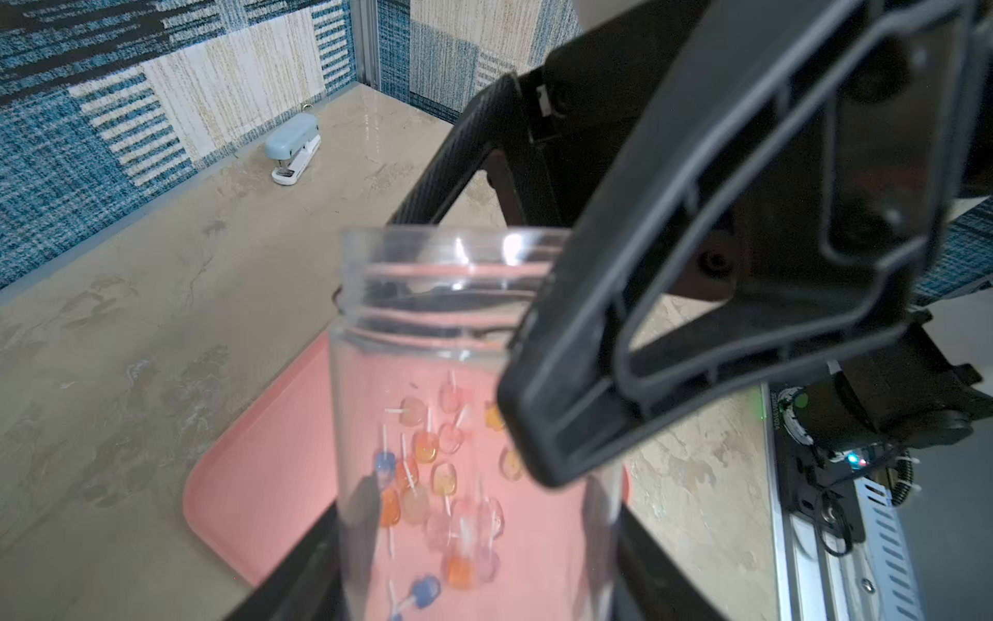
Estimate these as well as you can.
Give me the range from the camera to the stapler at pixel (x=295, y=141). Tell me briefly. Measured from the camera, the stapler at pixel (x=295, y=141) is 0.432 metres away.
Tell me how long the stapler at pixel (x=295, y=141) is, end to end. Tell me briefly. Tip to tip, the stapler at pixel (x=295, y=141) measures about 0.095 metres.
